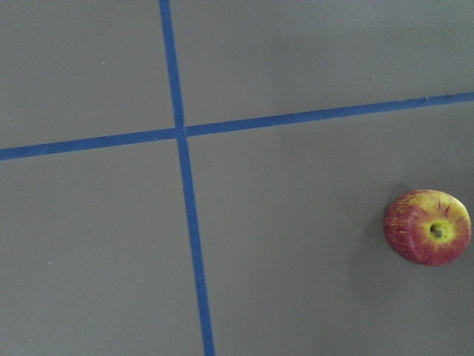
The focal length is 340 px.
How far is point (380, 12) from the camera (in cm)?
36.7
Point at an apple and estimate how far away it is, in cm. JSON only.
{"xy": [426, 222], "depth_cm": 31.6}
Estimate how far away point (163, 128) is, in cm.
32.8
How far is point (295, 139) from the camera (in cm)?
34.9
